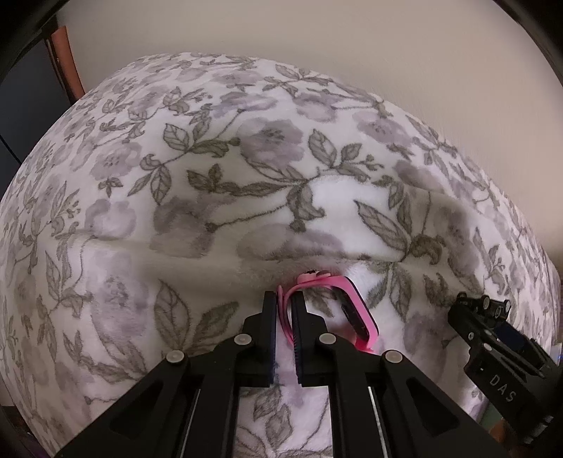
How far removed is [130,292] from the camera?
12.3cm

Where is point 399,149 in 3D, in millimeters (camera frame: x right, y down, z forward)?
(135, -105, 201)

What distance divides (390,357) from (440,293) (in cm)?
12.4

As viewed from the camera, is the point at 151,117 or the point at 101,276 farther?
the point at 151,117

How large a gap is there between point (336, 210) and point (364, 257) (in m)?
0.042

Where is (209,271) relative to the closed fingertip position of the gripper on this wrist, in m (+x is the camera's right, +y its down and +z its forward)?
(-0.045, -0.016, 0.003)

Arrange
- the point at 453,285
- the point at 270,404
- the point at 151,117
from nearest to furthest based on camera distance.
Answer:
the point at 270,404, the point at 453,285, the point at 151,117

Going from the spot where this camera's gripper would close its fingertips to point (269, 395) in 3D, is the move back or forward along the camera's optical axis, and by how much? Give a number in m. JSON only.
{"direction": "back", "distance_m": 0.021}

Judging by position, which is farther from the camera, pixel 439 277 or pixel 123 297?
pixel 439 277

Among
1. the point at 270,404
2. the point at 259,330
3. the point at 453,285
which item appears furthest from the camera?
the point at 453,285

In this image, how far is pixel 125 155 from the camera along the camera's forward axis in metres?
0.172

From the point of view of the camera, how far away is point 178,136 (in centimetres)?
18.4

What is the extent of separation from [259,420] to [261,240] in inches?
4.84

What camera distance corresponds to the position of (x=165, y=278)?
0.420 ft

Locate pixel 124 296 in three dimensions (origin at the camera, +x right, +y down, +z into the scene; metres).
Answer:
(-0.111, 0.039, 0.121)

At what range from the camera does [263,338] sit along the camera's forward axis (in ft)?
0.263

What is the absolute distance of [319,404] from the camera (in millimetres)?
109

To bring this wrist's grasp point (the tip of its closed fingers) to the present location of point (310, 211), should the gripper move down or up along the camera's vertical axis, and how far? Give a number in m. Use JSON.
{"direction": "up", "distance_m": 0.057}

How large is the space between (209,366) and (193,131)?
20.9 centimetres

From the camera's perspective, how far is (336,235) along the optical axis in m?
0.154

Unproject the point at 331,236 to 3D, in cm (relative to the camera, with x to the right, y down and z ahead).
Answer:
(3.7, -0.4, 15.3)

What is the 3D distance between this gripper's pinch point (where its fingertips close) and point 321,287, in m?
0.028

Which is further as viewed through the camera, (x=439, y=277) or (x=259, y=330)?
(x=439, y=277)

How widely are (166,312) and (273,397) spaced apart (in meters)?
0.087

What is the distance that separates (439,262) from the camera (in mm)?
151

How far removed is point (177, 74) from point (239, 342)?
0.386 meters

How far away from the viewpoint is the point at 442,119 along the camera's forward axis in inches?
8.62
